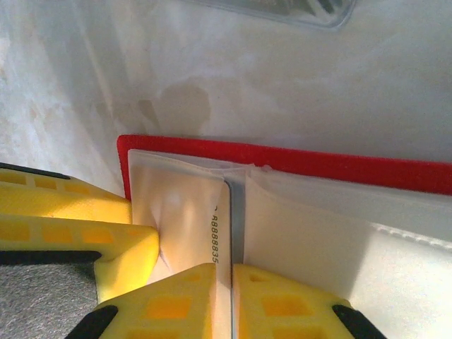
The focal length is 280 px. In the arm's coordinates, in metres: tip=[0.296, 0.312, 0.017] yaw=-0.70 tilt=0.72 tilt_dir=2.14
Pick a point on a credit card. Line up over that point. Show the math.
Credit card: pixel (220, 222)
Spot straight below the gripper: (228, 276)
Offset right in the picture ≈ -0.003 m
Offset up in the picture ≈ 0.019 m
Picture right, in the arm's axes = (cos(yaw), sin(yaw)) = (cos(-0.70), sin(-0.70)) = (0.765, -0.644)
Picture up, in the arm's axes = (-sin(yaw), cos(yaw)) = (0.644, 0.765)
Move = offset right × picture right + offset up × picture up = -0.003 × (0.765, -0.644) + 0.019 × (0.644, 0.765) = (0.010, 0.016) m
Goal = tip + move = (0.296, 0.312) + (0.010, 0.016) = (0.306, 0.328) m
Distance to move = √(0.010² + 0.016²) = 0.019 m
Lined up before moving (within 0.02 m)? 0.019 < 0.02, so yes
